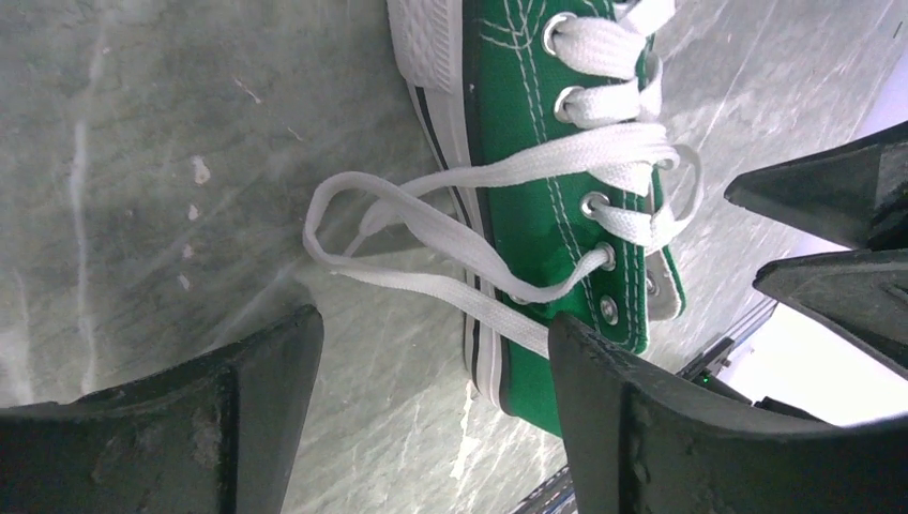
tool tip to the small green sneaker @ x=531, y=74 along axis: 2.3 centimeters.
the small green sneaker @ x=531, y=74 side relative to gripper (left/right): Right.
